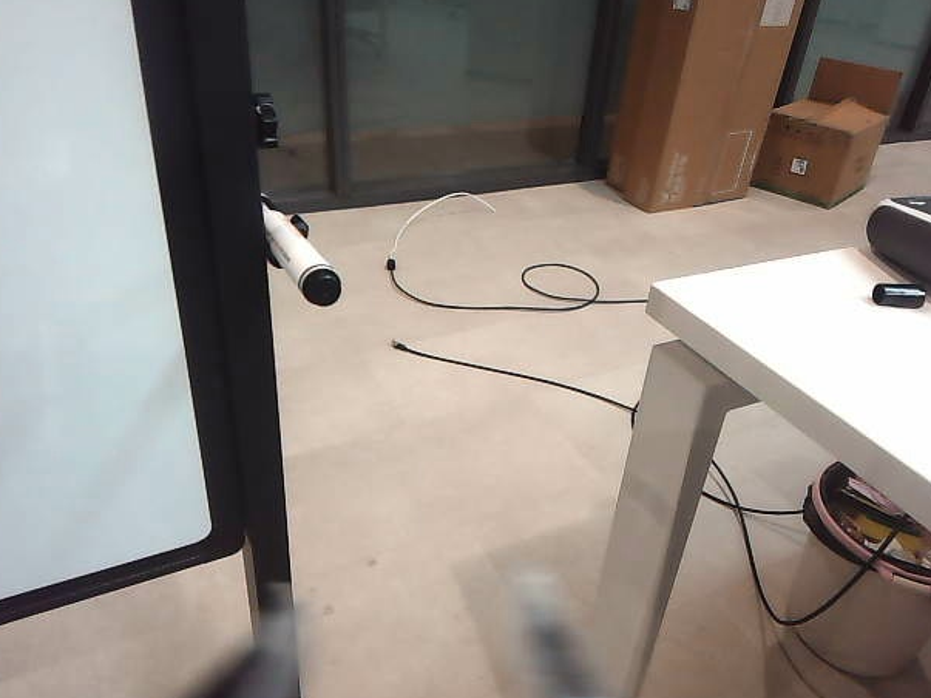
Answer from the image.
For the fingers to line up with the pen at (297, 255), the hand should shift 6.7 cm to the left.
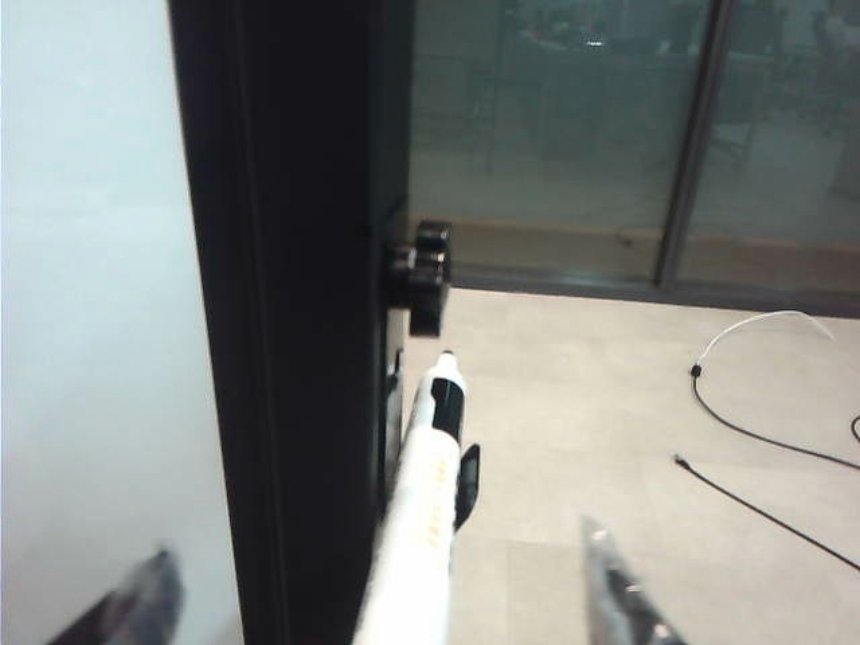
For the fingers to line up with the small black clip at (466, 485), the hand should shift 1.5 cm to the right.
